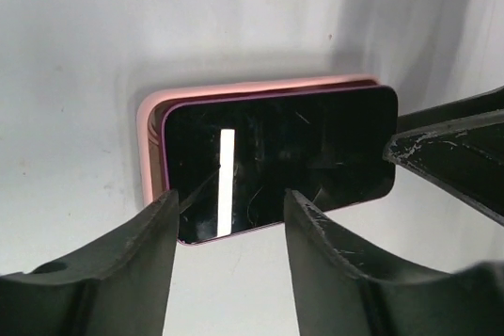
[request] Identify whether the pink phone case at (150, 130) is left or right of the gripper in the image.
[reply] left
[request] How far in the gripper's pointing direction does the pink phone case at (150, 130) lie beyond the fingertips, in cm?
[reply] 3.1
